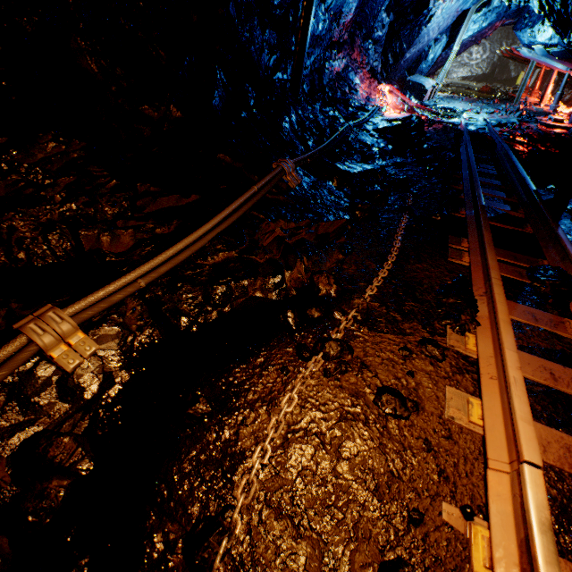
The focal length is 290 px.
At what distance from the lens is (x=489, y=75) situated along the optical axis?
24531 millimetres

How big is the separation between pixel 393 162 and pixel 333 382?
526cm

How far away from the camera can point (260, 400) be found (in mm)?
1748

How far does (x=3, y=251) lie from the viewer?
6.63 ft

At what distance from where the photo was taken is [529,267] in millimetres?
3168

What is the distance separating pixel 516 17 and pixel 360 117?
1256cm

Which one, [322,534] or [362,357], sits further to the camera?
[362,357]

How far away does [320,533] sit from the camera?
4.26ft

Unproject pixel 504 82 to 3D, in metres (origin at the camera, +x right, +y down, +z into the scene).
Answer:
(19.16, -17.83, 25.08)

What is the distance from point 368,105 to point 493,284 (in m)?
8.69

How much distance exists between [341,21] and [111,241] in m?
10.5

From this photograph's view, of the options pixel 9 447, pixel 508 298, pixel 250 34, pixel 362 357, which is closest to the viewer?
pixel 9 447

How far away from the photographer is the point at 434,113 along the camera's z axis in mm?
11148

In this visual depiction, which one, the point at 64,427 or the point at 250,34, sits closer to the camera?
the point at 64,427

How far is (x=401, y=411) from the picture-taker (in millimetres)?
1743

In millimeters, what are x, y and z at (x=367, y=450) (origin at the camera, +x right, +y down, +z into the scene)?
(451, 910, 1578)

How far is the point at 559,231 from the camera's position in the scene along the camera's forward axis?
11.1ft

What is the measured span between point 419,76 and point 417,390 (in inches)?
666

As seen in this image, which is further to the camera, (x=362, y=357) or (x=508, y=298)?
(x=508, y=298)

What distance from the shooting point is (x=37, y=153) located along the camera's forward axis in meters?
2.29

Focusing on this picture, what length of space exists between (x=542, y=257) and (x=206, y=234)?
3852 millimetres

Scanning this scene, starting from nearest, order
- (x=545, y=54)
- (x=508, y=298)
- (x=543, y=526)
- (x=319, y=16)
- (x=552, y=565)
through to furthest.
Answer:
(x=552, y=565) → (x=543, y=526) → (x=508, y=298) → (x=319, y=16) → (x=545, y=54)

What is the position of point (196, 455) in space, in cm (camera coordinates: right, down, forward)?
(-47, 88, 149)
